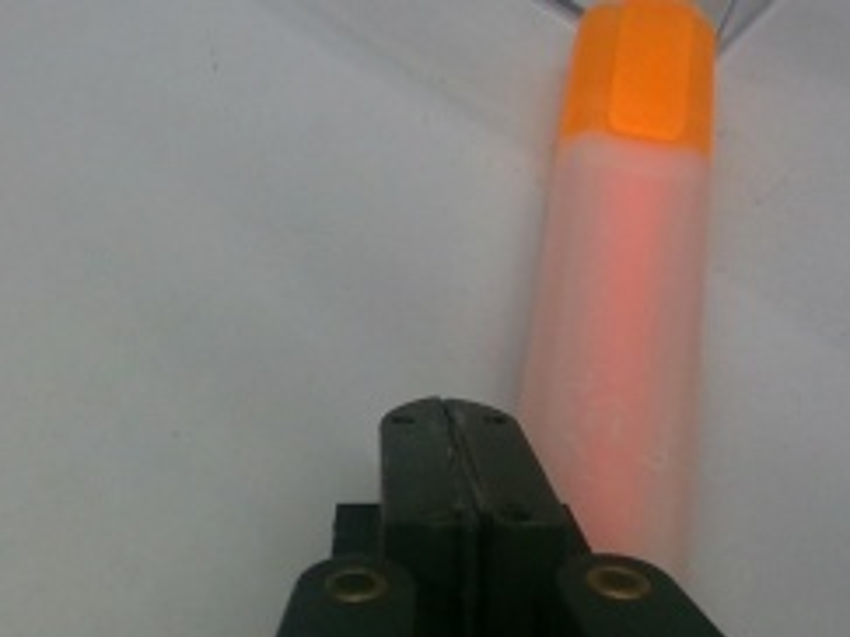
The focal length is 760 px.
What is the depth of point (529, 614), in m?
0.075
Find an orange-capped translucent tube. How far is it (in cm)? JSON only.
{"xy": [617, 309], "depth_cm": 12.1}
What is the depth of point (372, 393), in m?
0.125
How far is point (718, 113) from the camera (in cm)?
15.1
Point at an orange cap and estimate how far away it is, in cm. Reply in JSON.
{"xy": [638, 96], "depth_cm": 13.0}
